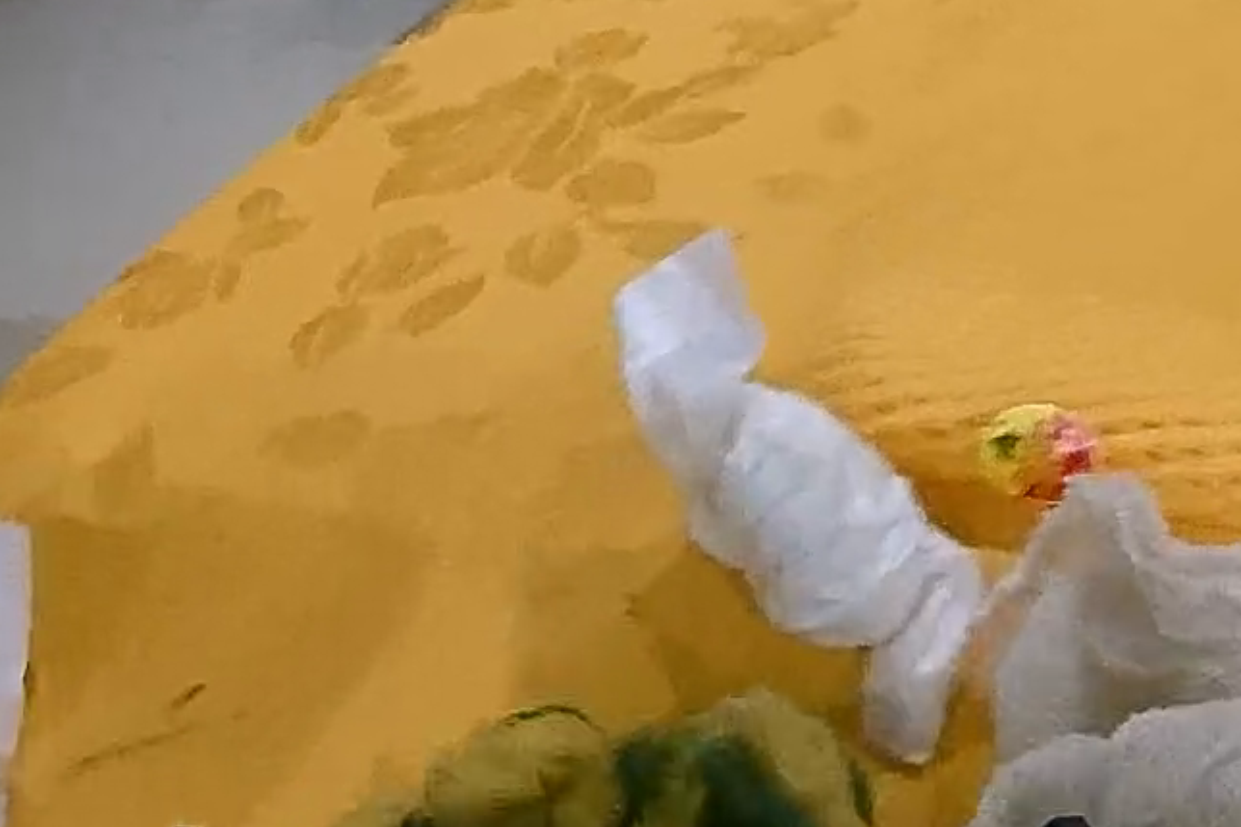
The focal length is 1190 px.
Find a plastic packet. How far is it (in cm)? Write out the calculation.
Position in the image: (792, 496)
Opposite edges: (628, 282), (947, 695)
Size in the image = sqrt((947 - 628)^2 + (695 - 282)^2) = 522 px
True size ≈ 7.4 cm
Distance from the camera = focal length * true size / size in the image = 1190 * 7.4 / 522 = 16.9 cm
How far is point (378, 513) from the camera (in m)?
0.206
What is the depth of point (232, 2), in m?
1.732
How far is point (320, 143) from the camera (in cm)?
32.2
